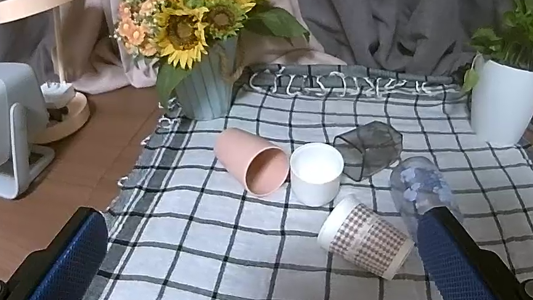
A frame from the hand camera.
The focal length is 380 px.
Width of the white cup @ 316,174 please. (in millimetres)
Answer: 62 millimetres.
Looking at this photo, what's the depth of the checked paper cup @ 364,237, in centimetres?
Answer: 36 centimetres.
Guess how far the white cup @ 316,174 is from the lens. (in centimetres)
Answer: 45 centimetres.
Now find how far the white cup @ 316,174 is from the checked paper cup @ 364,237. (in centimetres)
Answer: 11 centimetres.
